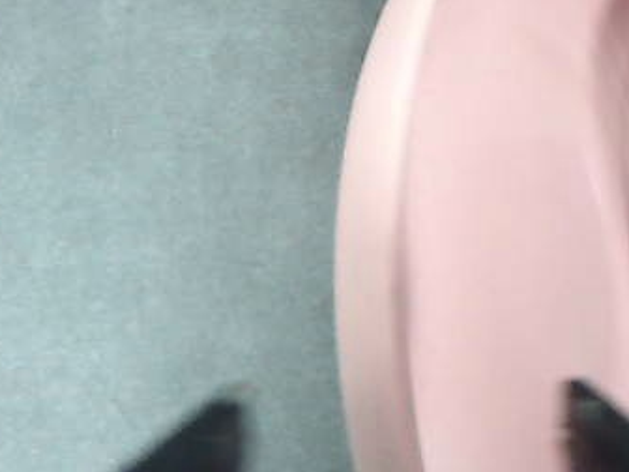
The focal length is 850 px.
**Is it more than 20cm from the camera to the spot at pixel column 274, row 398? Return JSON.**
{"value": true}

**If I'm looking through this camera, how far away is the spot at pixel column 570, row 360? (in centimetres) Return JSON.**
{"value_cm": 20.7}

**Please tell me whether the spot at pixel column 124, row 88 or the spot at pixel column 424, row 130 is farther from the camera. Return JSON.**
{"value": "spot at pixel column 124, row 88"}

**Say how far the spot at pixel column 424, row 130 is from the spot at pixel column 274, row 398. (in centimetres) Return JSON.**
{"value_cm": 17.4}

